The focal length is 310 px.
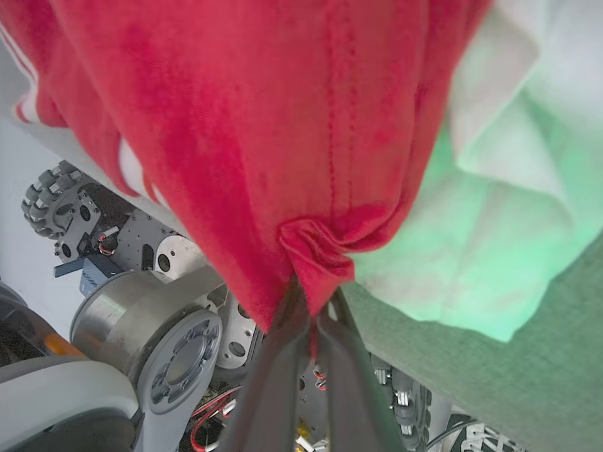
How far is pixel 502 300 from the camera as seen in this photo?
0.286 feet

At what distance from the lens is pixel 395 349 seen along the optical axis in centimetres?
11.4

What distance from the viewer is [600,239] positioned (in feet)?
0.233

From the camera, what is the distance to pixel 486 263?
0.275ft

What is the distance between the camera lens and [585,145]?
6.4 cm

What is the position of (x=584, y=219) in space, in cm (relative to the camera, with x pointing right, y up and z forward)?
(6.8, 0.2, 7.1)

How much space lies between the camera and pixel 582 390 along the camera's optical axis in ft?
0.287

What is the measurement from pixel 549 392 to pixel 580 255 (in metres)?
0.049

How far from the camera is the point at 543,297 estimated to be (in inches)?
3.27

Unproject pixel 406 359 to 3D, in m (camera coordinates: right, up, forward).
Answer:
(0.039, -0.050, 0.114)

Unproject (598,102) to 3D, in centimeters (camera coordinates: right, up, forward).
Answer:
(6.1, 2.5, 5.9)

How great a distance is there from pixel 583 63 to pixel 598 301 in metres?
0.060

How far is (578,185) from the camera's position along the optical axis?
6.8 centimetres

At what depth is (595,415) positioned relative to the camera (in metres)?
0.089
